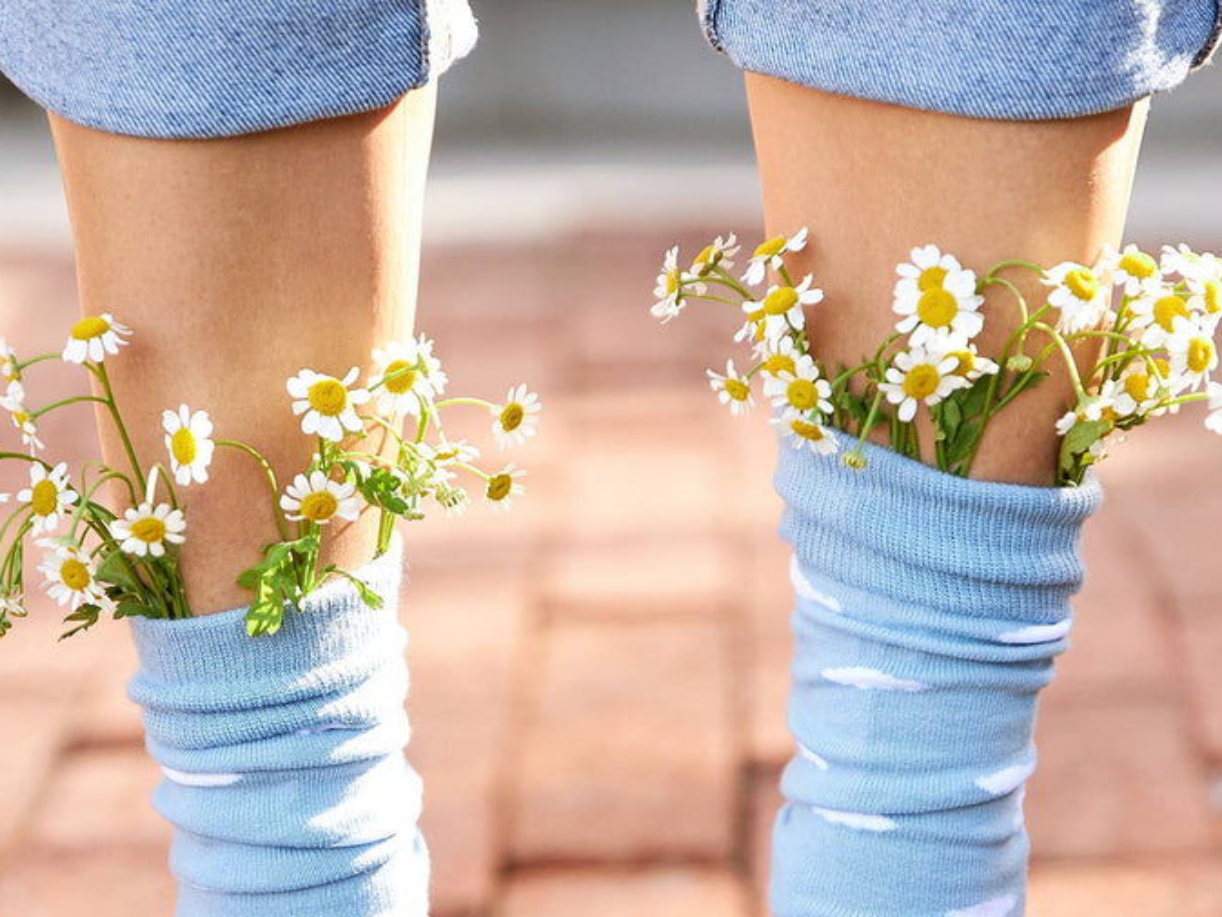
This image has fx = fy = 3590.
Along its longest axis, how long is the sock cuff at <936, 536>? Report lengths in centimetres.

7.7 cm.

Roughly how far is the daisy bunch at <946, 371> from the sock cuff at <936, 536> in the actual scene? Report lengths in centimetres.

4.3 cm.

